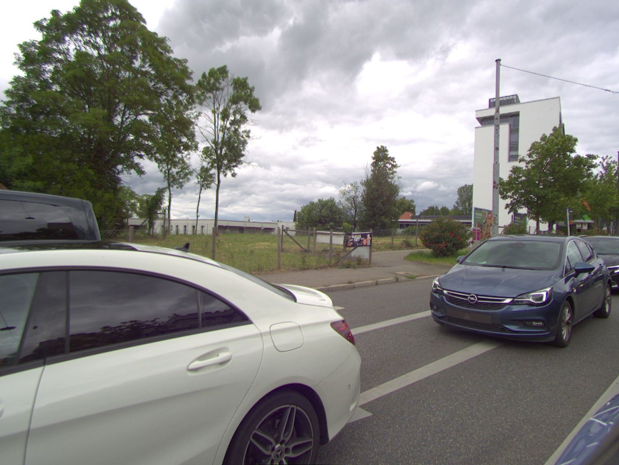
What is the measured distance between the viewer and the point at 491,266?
222 inches

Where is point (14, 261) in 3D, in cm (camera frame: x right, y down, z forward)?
(-118, 11, 148)

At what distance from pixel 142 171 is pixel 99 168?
2867 mm

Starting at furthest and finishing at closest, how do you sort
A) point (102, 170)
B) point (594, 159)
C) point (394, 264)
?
point (594, 159) > point (102, 170) > point (394, 264)

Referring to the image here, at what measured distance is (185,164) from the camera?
120 ft

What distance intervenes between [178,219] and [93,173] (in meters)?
44.7

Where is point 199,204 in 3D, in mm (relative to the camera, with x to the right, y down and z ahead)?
(-11688, -2917, 40367)

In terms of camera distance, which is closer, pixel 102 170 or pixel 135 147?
pixel 102 170

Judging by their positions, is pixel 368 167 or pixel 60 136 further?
pixel 368 167

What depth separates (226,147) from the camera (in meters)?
33.6

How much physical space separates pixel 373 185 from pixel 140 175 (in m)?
41.3

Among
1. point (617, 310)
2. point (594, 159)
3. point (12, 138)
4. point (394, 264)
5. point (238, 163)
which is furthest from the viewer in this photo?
point (238, 163)

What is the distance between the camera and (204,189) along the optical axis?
40663 millimetres

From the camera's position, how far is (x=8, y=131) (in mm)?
20465

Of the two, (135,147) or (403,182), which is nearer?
(135,147)

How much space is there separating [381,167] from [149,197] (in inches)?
1548

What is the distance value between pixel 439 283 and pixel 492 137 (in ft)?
254

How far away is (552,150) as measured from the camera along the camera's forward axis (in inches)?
1023

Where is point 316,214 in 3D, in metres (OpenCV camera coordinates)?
(0.99, -2.53, 54.99)

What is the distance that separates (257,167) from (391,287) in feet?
84.3

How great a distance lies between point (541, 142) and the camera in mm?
28681

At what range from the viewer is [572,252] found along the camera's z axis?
5.79 metres

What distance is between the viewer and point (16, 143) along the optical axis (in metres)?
19.9
